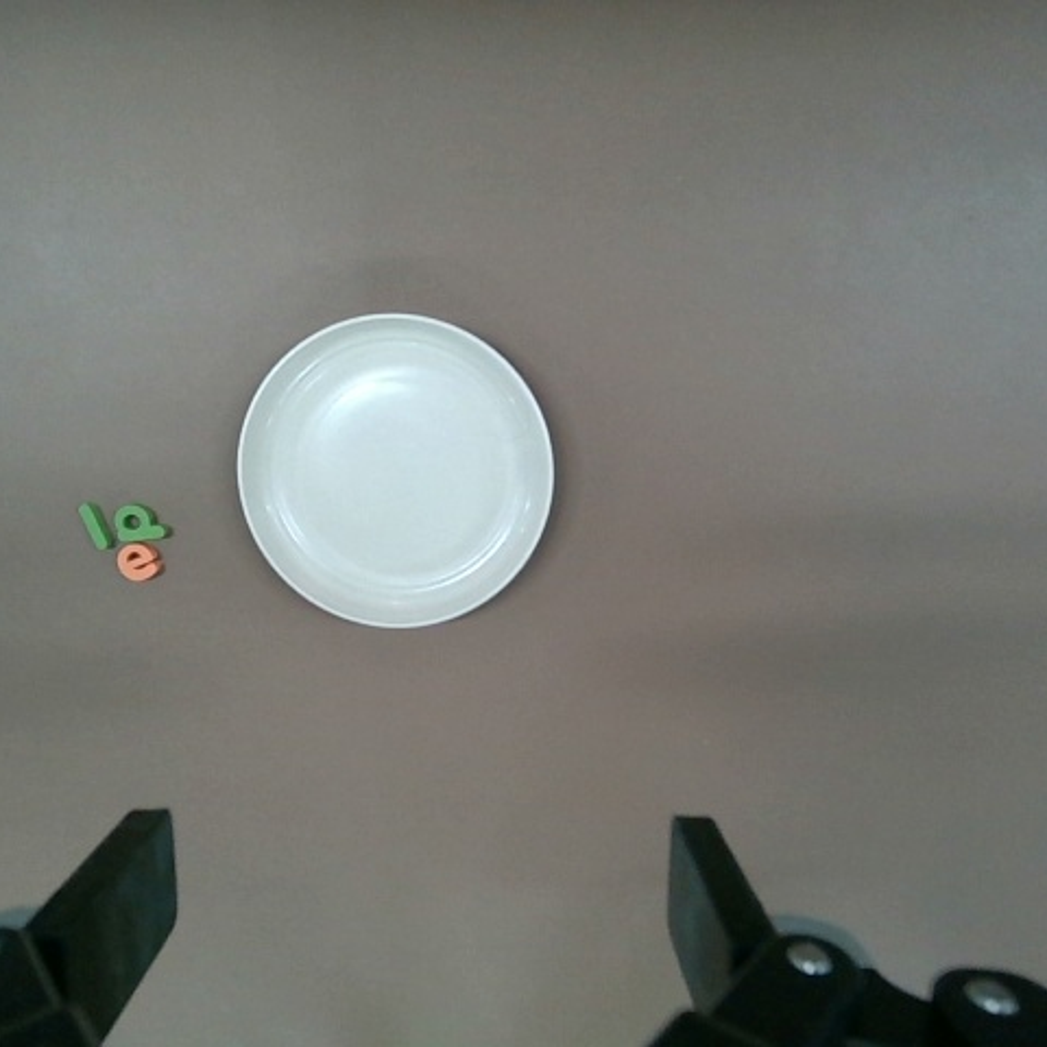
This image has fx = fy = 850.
1. Planning a pinch grasp on the beige plate: how wide is it (mm)? Number only.
202
2. Along the viewing direction, how far away is the beige plate (mm)? Number only.
551
